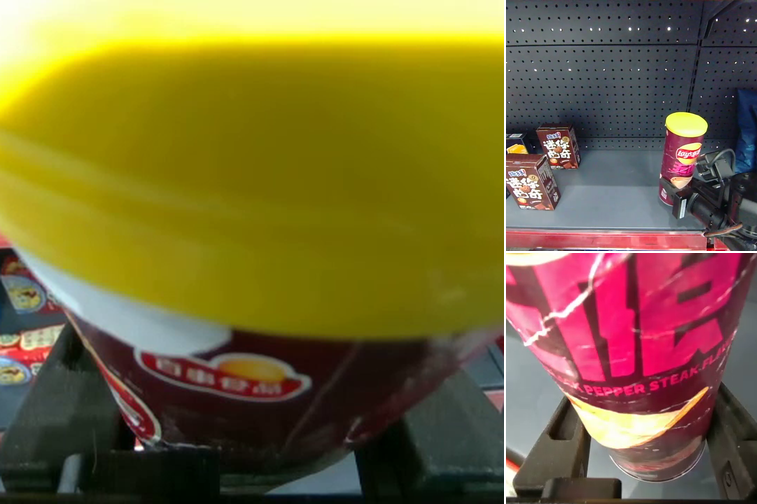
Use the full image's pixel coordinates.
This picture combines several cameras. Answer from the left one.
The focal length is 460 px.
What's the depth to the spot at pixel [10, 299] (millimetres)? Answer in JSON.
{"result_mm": 624}
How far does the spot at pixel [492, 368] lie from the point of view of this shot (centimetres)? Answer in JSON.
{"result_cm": 70.1}
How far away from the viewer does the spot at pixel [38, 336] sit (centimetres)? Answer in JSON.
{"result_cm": 55.8}
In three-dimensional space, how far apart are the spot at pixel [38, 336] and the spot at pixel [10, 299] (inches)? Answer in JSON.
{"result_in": 4.2}
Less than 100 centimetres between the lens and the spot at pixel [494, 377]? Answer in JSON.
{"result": true}
